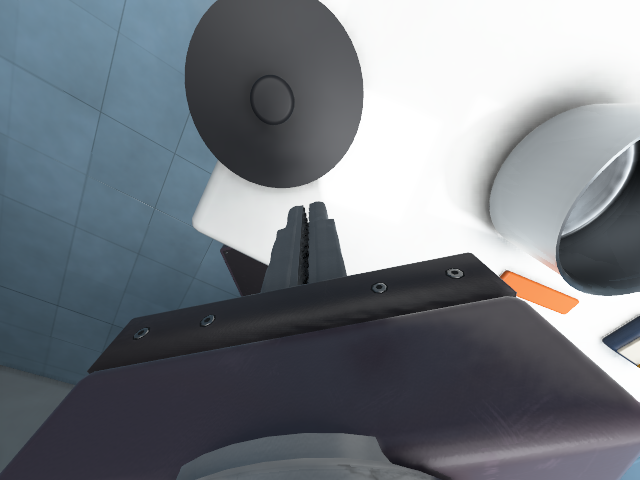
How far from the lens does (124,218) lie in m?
1.210

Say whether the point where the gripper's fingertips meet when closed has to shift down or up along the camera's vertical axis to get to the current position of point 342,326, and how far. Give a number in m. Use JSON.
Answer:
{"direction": "down", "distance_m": 0.037}

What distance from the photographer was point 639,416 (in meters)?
0.034

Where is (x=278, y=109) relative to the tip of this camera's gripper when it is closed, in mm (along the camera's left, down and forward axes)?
(26, -90, 15)

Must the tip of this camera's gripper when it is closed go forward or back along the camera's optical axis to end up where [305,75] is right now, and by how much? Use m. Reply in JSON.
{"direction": "forward", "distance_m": 0.029}

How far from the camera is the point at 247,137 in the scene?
23.5cm

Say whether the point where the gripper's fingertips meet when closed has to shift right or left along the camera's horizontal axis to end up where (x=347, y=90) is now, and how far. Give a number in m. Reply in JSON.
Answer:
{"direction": "right", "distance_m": 0.032}

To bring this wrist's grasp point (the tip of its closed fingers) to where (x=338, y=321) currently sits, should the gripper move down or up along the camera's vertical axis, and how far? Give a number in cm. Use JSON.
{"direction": "down", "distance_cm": 3.6}

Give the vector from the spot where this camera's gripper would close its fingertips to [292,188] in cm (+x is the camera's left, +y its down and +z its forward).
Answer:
(2.3, -4.1, 8.6)

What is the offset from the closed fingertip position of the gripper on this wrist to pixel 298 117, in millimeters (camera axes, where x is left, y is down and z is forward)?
(12, -97, 43)

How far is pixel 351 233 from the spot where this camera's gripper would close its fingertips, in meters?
0.123

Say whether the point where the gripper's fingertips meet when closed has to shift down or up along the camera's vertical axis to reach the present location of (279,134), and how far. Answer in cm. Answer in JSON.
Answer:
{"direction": "up", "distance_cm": 8.4}

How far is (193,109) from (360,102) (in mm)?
153

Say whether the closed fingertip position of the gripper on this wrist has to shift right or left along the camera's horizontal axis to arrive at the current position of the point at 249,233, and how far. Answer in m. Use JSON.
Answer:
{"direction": "left", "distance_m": 0.077}

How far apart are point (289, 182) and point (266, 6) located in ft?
0.458

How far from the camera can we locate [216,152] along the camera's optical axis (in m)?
0.242

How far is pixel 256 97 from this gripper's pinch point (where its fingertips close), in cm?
10.7

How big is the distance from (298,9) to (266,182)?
0.143 metres

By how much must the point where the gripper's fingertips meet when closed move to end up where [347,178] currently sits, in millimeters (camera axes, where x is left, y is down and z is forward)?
(-37, -51, 83)

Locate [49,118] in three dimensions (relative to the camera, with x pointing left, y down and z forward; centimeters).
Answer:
(110.0, -49.4, 100.1)
